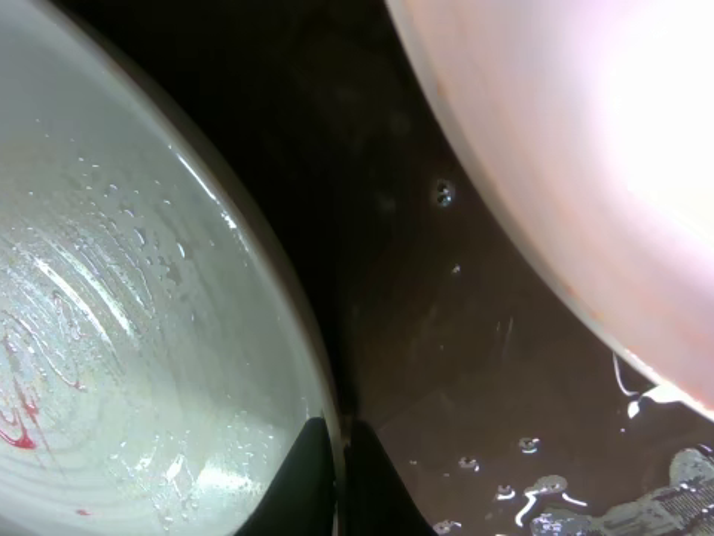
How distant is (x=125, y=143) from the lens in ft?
0.277

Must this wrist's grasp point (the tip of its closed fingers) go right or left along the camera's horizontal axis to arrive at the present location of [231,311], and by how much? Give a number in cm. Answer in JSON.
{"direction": "left", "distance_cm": 2.1}

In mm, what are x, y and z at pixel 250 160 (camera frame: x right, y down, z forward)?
(-19, -19, 83)

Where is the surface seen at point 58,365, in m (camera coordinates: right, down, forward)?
(-0.072, 0.024, 0.114)

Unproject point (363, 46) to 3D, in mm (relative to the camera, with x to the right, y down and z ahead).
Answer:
(1, -32, 70)

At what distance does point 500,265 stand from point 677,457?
0.051 meters

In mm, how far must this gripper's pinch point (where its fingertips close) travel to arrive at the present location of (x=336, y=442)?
1

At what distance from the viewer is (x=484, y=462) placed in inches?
4.02

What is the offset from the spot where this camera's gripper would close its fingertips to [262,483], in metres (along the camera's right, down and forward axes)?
(-0.018, 0.016, 0.018)

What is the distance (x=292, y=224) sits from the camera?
0.087 m

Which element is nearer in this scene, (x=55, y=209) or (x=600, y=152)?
(x=600, y=152)

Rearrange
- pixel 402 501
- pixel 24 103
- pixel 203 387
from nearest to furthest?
pixel 402 501 → pixel 24 103 → pixel 203 387

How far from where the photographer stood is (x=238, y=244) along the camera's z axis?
0.290ft

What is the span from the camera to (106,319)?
104 mm

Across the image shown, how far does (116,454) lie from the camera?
0.403 feet

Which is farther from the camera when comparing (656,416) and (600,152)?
(656,416)

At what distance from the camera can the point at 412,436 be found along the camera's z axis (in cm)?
10.3

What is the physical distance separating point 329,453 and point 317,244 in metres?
0.036

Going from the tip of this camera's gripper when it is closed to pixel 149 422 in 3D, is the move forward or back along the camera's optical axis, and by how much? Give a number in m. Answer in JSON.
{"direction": "forward", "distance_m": 0.020}

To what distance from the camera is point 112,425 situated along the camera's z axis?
11.9 centimetres

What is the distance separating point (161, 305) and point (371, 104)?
6.0 cm

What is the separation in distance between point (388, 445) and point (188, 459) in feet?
0.166

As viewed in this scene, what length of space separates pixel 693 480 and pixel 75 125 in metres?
0.132

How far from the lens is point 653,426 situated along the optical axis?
0.089m

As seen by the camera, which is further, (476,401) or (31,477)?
(31,477)

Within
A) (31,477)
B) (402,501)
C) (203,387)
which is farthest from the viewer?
(31,477)

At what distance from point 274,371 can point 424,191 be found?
0.048 metres
